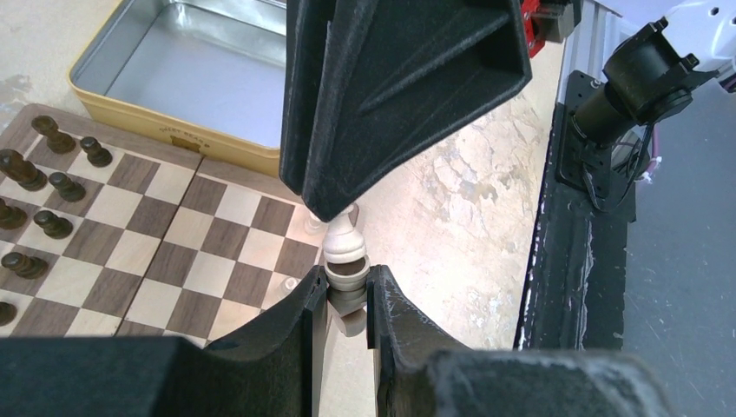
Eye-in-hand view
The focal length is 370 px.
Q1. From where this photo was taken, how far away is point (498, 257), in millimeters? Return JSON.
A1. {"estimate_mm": 392}

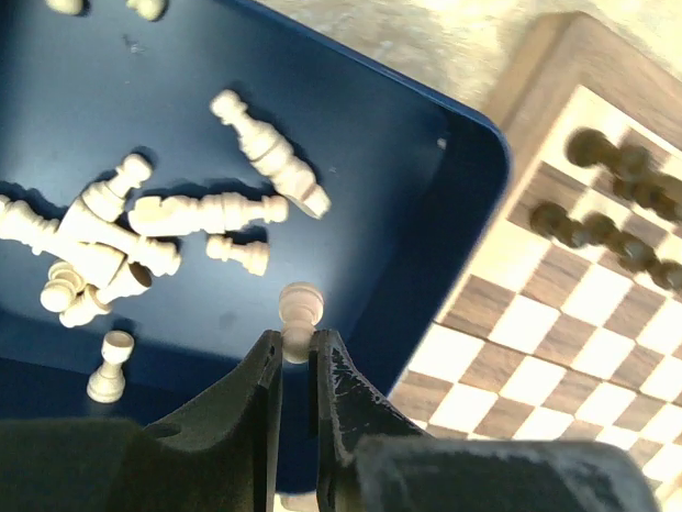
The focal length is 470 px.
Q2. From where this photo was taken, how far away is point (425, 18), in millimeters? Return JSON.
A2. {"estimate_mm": 195}

